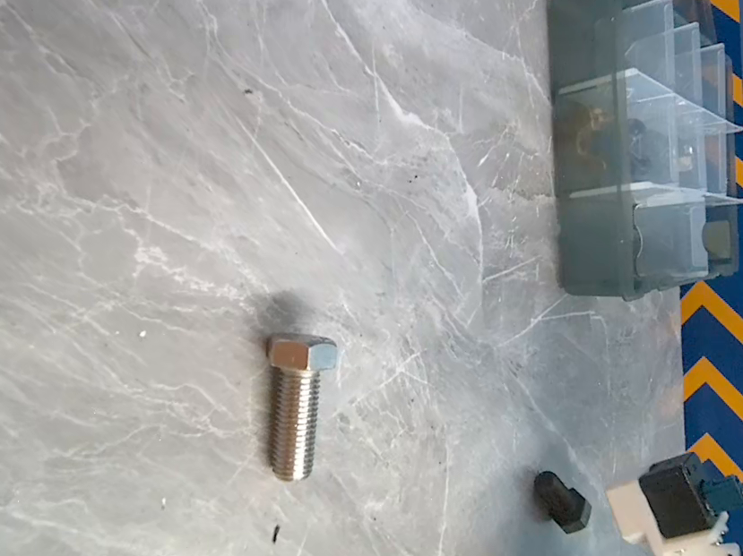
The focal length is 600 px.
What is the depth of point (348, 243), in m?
0.264
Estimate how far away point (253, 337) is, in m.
0.226
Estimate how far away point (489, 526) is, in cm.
34.6
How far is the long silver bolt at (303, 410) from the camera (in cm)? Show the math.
Actual size ≈ 5.1 cm
Opposite edges: (303, 336), (303, 477)
Size in the image = 477 - 336 = 141 px
Distance = focal length · actual size / size in the image = 600 · 5.1 / 141 = 21.7 cm
